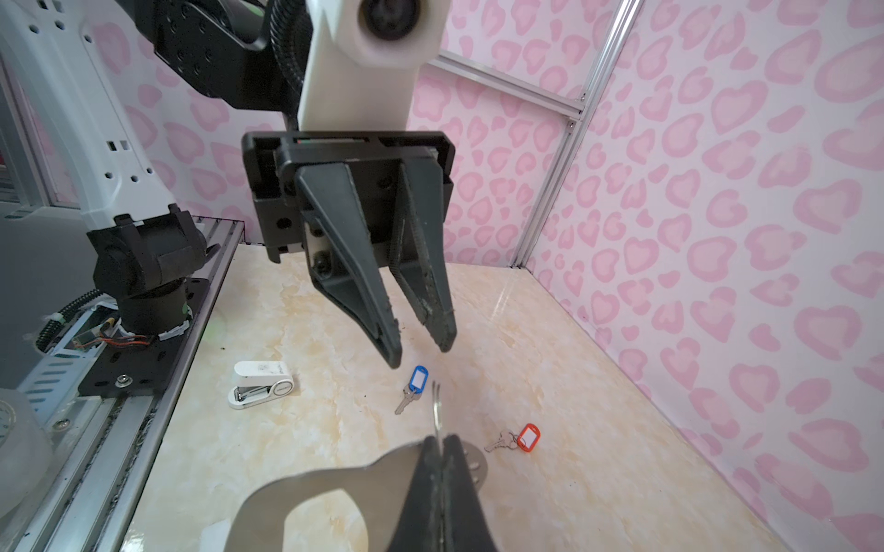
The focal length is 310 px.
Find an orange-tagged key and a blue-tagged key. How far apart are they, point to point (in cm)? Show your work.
Orange-tagged key: pixel (529, 435), depth ≈ 42.6 cm
Blue-tagged key: pixel (412, 392), depth ≈ 43.0 cm
Gap across the image ≈ 17.0 cm
Depth gap = 43.0 − 42.6 = 0.4 cm
Straight-line distance = √(gap across the image² + depth gap²) = √(17.0² + 0.4²) = 17.0 cm
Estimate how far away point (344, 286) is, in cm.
15.2
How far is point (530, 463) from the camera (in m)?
0.394
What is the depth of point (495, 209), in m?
0.851
